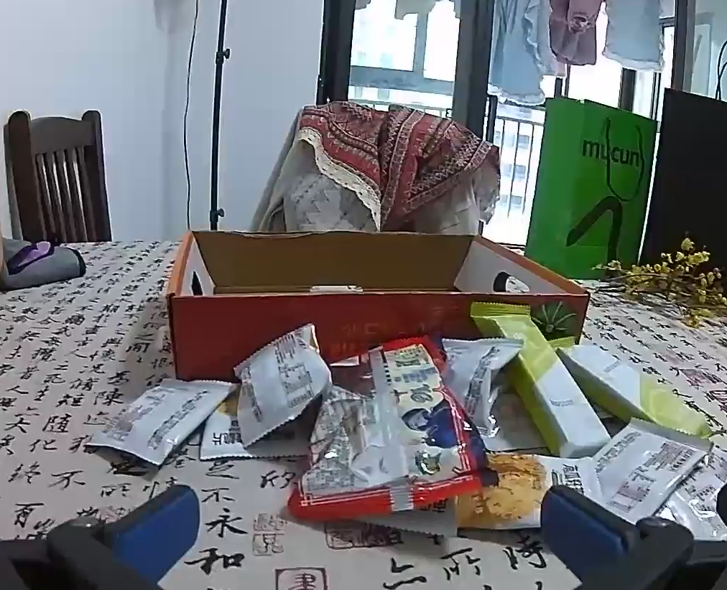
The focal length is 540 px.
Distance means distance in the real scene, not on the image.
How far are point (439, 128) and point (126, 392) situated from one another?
1.147m

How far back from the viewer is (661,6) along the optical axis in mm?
2632

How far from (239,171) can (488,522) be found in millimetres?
1803

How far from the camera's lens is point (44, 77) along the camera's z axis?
0.905 metres

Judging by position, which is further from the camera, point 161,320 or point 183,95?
point 183,95

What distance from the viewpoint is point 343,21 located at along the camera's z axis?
6.420 ft

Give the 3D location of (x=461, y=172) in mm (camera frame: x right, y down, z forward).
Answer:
(245, -313, 1323)

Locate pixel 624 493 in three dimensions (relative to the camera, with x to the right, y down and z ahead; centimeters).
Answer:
(14.0, 10.3, 24.8)

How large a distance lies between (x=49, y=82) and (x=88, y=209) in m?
0.336

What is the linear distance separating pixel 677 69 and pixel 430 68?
4.592ft

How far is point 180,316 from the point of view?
1.110ft

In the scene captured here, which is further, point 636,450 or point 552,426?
point 552,426

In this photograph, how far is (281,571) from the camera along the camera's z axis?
211 millimetres

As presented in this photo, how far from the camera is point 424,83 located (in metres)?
2.970

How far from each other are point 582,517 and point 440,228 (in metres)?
1.371

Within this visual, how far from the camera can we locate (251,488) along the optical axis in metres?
0.266

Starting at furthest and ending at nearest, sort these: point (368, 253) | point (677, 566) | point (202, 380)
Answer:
point (368, 253) → point (202, 380) → point (677, 566)

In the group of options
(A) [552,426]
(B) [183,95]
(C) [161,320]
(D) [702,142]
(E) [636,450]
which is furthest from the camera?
(B) [183,95]

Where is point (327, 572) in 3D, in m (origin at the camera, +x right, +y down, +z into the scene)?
(-0.016, 0.121, 0.213)

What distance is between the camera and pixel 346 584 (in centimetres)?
20.7

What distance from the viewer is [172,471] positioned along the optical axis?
27.3 centimetres

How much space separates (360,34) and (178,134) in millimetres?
1427

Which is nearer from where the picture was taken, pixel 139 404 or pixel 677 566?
pixel 677 566
